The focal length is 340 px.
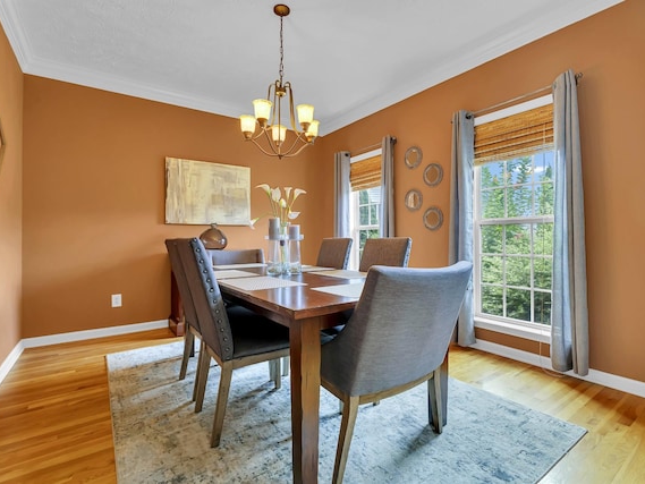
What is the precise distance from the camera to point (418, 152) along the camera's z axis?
3337 mm

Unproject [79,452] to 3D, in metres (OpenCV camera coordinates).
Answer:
(-1.08, 0.94, 1.55)

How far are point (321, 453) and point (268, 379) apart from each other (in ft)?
2.91

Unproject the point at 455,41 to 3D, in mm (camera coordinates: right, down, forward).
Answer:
(1052, -1588, 2668)

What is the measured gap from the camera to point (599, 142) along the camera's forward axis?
2.13 metres

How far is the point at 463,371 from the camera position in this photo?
2409mm

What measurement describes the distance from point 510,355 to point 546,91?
197cm

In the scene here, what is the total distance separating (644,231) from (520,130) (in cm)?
104

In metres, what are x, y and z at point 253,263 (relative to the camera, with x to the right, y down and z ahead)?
(-0.63, 0.20, 3.15)

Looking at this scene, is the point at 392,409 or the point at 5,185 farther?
the point at 5,185

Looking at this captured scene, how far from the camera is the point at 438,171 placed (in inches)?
124

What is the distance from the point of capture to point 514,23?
242cm

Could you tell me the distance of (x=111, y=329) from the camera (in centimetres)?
339

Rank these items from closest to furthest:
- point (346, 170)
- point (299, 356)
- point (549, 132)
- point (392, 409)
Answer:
point (299, 356) → point (392, 409) → point (549, 132) → point (346, 170)

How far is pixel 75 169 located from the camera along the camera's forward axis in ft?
10.7

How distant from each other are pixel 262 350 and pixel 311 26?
2292 millimetres

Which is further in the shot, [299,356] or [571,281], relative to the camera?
[571,281]

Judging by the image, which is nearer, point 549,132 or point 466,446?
point 466,446

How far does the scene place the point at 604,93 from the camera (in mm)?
2105

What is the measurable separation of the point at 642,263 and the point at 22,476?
326 cm

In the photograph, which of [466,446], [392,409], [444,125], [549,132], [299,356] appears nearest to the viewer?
[299,356]

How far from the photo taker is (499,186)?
2767mm

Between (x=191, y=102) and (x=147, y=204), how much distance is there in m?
1.21
